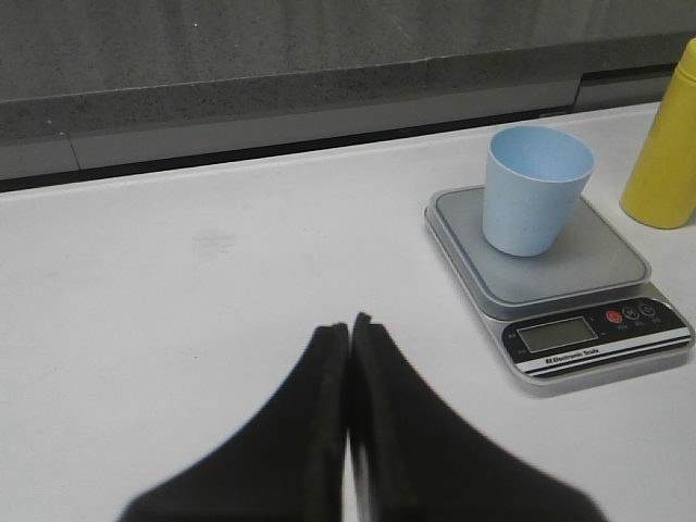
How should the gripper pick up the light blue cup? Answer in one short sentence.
Grip it gently by its sides and lift it straight up.
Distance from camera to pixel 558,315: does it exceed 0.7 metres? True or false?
false
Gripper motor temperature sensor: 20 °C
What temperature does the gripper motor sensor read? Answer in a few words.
20 °C
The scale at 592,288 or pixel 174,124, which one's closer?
scale at 592,288
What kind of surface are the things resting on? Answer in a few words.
A plain white tabletop
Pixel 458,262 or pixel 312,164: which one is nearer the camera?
pixel 458,262
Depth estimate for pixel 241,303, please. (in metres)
0.435
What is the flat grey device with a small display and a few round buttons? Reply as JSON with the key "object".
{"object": "electronic scale"}
